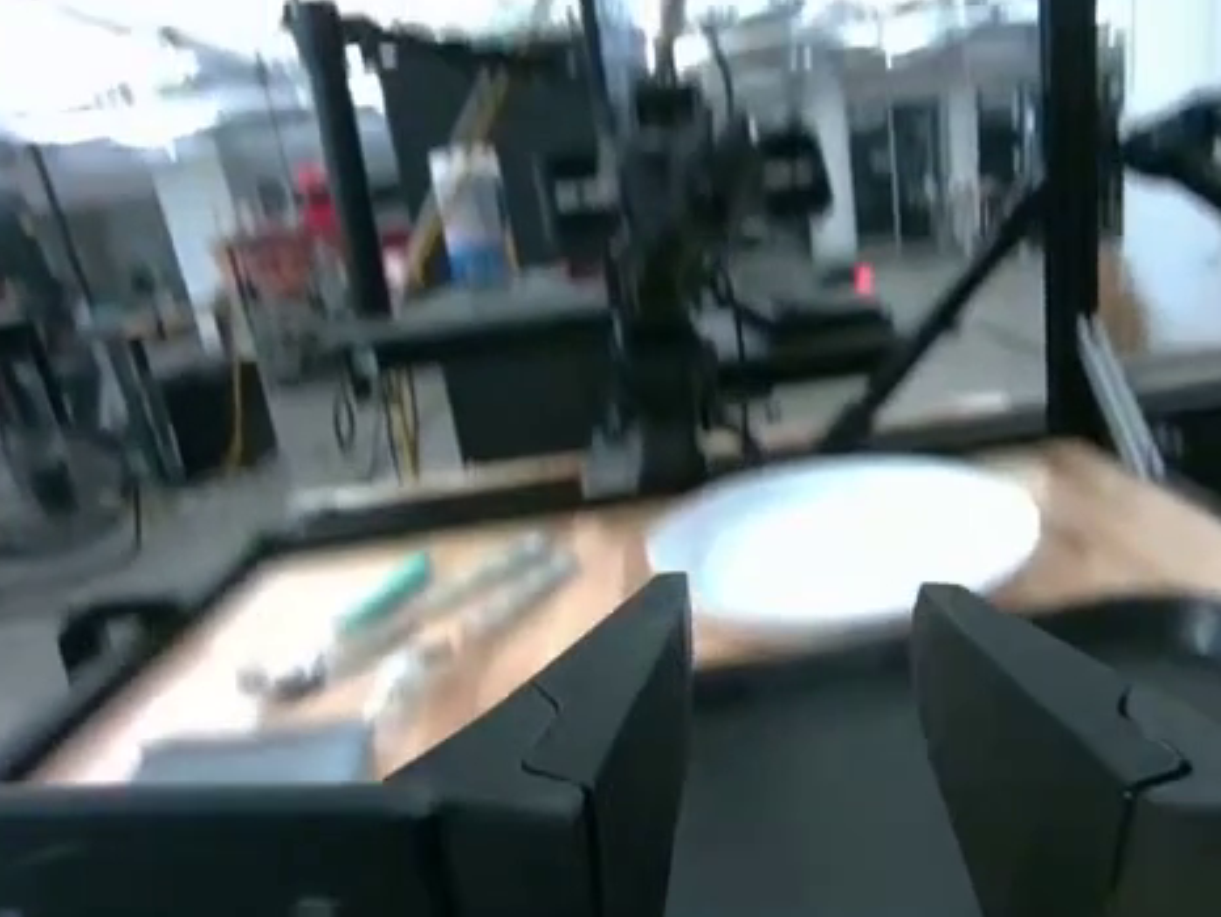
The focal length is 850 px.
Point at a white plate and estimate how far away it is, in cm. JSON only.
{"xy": [850, 533], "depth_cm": 62.3}
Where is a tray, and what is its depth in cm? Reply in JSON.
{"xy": [1217, 669], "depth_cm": 40.3}
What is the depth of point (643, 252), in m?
0.554
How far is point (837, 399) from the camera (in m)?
1.025
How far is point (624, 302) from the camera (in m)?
0.664
